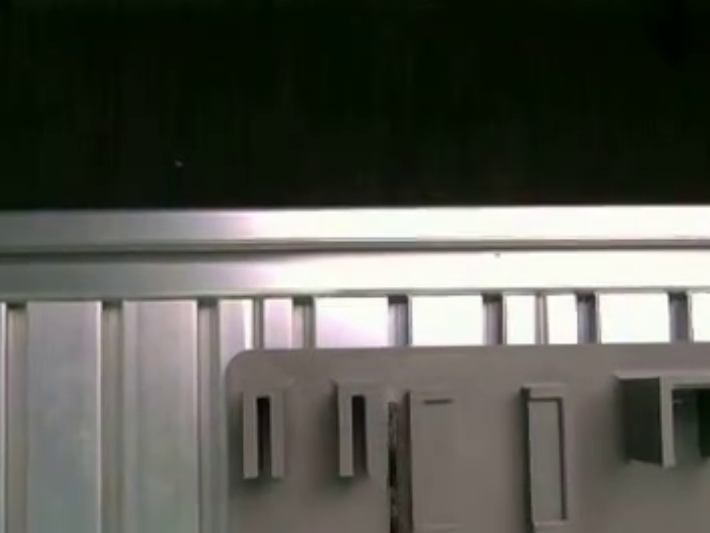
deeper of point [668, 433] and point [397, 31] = point [397, 31]
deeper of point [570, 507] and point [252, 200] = point [252, 200]
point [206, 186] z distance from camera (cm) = 113.5
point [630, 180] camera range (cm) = 117.2
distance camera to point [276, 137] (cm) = 115.1
